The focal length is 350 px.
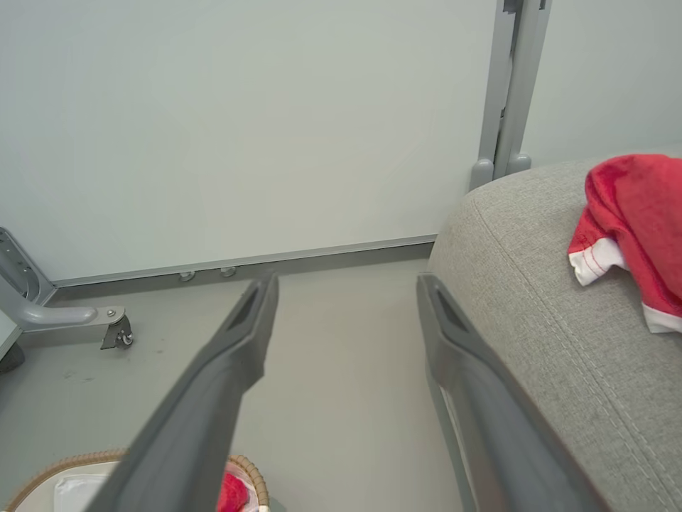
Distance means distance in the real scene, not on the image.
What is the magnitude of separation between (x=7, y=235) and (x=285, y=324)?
1.960 feet

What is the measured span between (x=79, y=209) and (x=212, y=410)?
0.769 metres

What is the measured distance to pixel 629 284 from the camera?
0.759ft

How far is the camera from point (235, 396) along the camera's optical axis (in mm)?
78

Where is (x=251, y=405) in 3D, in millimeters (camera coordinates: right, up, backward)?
(-147, -246, -569)

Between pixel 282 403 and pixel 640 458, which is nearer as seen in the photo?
pixel 640 458

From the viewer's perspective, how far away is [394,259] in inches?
31.93

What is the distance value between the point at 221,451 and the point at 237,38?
573 millimetres

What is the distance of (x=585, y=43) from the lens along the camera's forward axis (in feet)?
1.731

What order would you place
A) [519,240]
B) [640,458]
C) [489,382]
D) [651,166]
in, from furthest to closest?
[519,240] → [651,166] → [640,458] → [489,382]

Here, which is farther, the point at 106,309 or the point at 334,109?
the point at 106,309

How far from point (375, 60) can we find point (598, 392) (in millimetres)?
511

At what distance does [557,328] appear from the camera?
241 mm

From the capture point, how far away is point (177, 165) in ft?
2.017

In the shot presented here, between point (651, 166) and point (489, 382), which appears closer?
point (489, 382)

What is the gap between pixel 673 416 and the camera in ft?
0.576

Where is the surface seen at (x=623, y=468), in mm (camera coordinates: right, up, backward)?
(148, -111, -178)

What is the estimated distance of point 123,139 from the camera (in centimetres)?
58.0

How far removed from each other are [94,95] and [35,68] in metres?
0.089

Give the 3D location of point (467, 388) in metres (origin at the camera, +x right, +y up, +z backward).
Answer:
(0.026, -0.027, -0.072)

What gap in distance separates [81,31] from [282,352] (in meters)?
0.593

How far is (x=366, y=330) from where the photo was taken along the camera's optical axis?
66.3cm

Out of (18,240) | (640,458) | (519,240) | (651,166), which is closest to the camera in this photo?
(640,458)
